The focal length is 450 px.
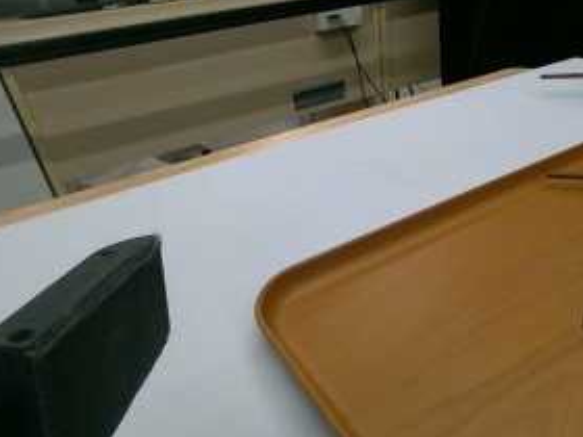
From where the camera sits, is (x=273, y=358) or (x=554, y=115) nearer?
(x=273, y=358)

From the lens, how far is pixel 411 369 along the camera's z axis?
180mm

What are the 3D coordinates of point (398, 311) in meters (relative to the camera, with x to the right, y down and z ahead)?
(0.051, 0.044, 0.211)

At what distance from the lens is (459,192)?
31.3 centimetres

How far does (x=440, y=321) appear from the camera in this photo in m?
0.201

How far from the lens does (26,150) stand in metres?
1.225

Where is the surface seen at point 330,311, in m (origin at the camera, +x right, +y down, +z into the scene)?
(0.019, 0.045, 0.220)

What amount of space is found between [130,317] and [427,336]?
0.488 ft

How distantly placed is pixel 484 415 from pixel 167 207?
0.914ft

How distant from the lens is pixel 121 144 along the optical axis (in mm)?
1367

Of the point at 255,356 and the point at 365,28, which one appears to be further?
the point at 365,28

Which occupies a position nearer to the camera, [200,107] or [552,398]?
[552,398]

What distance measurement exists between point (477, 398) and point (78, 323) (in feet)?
0.486

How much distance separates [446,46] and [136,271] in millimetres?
1584

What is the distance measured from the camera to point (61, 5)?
5.476ft

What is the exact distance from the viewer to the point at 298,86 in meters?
1.530

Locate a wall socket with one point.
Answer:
(340, 17)

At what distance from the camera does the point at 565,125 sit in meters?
0.394
